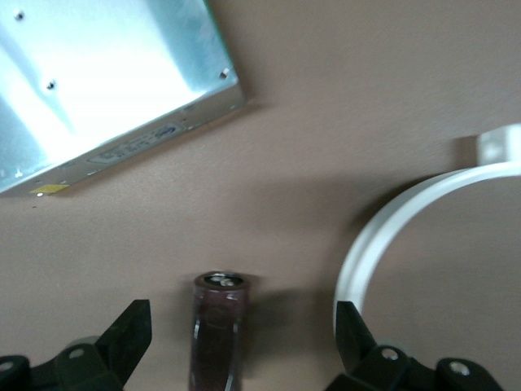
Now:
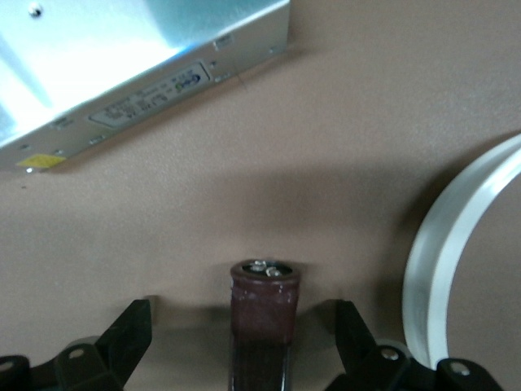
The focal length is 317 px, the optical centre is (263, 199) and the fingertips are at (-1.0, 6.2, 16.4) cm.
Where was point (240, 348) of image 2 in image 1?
[200, 339]
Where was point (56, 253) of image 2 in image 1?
[58, 261]
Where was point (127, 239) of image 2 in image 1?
[116, 252]
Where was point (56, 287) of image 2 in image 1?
[57, 288]
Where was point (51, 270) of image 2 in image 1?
[54, 274]
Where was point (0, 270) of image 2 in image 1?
[12, 273]
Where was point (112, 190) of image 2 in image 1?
[105, 211]
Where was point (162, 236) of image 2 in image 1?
[144, 250]
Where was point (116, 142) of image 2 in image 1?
[109, 173]
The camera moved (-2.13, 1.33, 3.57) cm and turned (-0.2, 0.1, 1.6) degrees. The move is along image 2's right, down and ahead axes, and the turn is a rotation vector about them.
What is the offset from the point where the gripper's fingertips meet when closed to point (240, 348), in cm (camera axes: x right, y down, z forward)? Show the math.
Same point in image 1: (200, 339)
Lens distortion: small
Corrected for the turn = (200, 339) rotated by (0.2, -0.1, -1.6) degrees = (203, 339)
Shift in x = 203 - 240 = -37 px
Pixels from centre = 203 - 263 = -60 px
Depth = (focal length · move right - pixels from centre · move ahead) / shift = (317 · (-2.13) - (-60) · 3.57) / (-37) = (-675.21 - (-214.2)) / (-37) = -461.01 / (-37) = 12.5 cm
Right of the camera = (x - centre x) · depth / focal length = (240 - 263) · 12.5 / 317 = -0.9 cm
Down from the camera = (y - centre y) · depth / focal length = (348 - 199) · 12.5 / 317 = 5.9 cm
Offset = (right, down, depth) - fingertips = (-0.9, 5.9, 12.5) - (-1.0, 6.2, 16.4) = (0.1, -0.3, -3.9) cm
Between the fingers? maybe
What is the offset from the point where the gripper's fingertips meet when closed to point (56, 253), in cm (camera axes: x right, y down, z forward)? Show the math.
Same point in image 1: (58, 261)
Lens distortion: small
Corrected for the turn = (58, 261) rotated by (0.2, -0.1, -1.6) degrees = (59, 266)
Shift in y = 266 - 253 = 13 px
Pixels from centre = 266 - 199 = 67 px
Depth = (focal length · move down - pixels from centre · move ahead) / shift = (317 · 1.33 - 67 · 3.57) / 13 = (421.61 - 239.19) / 13 = 182.42 / 13 = 14.0 cm
Right of the camera = (x - centre x) · depth / focal length = (56 - 263) · 14.0 / 317 = -9.1 cm
Down from the camera = (y - centre y) · depth / focal length = (253 - 199) · 14.0 / 317 = 2.4 cm
Offset = (right, down, depth) - fingertips = (-9.1, 2.4, 14.0) - (-1.0, 6.2, 16.4) = (-8.1, -3.8, -2.4) cm
Between the fingers? no
